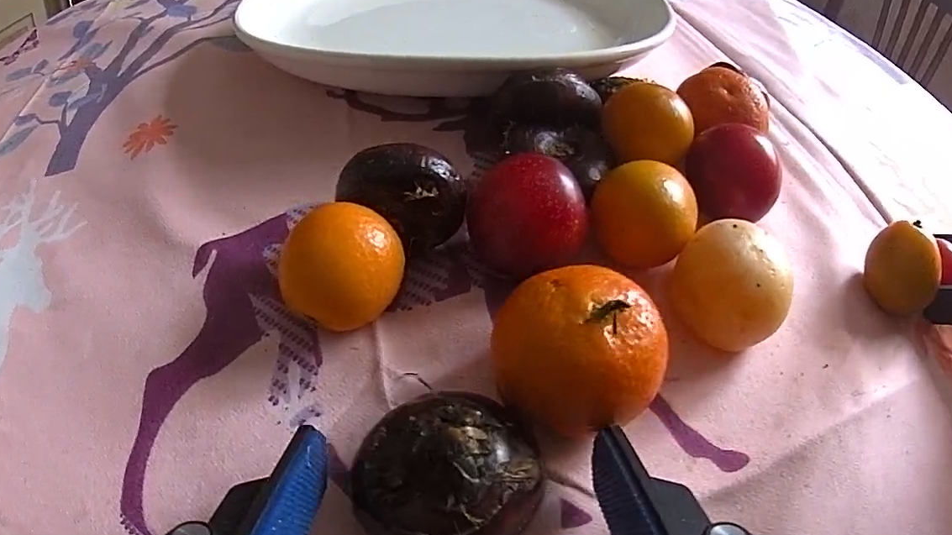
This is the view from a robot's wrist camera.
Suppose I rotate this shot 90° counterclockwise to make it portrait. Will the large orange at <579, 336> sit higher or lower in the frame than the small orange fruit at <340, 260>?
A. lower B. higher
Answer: B. higher
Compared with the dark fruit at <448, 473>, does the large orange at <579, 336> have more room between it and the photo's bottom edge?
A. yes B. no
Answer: A. yes
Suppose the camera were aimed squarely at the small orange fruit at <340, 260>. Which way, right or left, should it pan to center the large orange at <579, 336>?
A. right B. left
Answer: A. right
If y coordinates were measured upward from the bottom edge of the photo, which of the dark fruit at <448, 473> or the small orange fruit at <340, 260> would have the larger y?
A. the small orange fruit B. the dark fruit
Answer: A. the small orange fruit
